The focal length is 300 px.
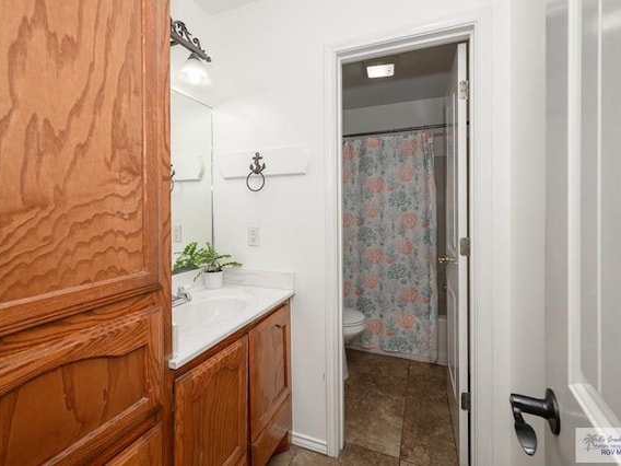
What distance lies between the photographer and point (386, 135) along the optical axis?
9.09 feet

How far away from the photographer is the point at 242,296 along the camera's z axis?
1.53 meters

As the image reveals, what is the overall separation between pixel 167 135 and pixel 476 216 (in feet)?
4.10

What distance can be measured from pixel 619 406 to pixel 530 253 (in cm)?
101

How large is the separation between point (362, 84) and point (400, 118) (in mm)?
652

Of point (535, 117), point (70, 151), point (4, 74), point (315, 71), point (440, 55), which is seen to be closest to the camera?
point (4, 74)

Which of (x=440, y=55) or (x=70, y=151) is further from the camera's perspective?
(x=440, y=55)

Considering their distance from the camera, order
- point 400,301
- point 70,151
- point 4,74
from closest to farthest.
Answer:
point 4,74 → point 70,151 → point 400,301

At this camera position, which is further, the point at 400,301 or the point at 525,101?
the point at 400,301

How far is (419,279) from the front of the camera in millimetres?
2705

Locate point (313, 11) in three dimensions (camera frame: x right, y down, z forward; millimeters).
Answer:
(14, -1154, 1559)

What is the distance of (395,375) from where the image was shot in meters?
2.39

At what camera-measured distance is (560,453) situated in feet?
1.64

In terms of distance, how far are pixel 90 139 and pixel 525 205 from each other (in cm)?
147

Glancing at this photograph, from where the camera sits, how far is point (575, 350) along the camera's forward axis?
459 millimetres

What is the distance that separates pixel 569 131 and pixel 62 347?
99 centimetres

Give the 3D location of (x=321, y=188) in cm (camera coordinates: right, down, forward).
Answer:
(6, -23, 155)

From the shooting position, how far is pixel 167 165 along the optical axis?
0.85 m

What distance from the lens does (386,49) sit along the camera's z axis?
4.79ft

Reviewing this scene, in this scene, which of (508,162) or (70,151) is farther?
(508,162)

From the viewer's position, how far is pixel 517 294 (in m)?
1.26

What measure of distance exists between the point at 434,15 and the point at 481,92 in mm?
419

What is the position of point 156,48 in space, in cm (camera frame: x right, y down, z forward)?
(-42, -50, 81)
